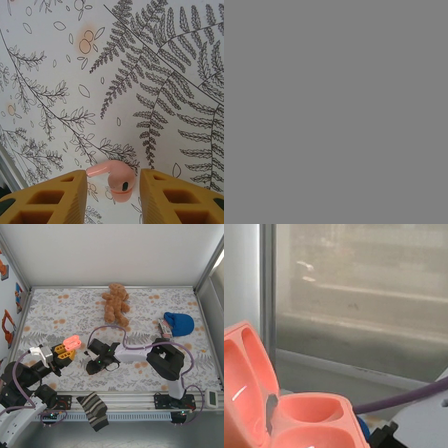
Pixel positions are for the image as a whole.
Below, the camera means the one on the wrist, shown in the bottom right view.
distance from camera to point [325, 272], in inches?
Approximately 40.6 inches.
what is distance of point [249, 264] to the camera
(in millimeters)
Approximately 1030 millimeters.
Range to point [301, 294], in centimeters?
Approximately 108.0 centimeters.
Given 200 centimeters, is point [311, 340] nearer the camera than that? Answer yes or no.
Yes.
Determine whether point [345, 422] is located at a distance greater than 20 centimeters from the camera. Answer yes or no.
No.
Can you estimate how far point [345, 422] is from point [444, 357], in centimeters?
Approximately 88.6 centimeters.
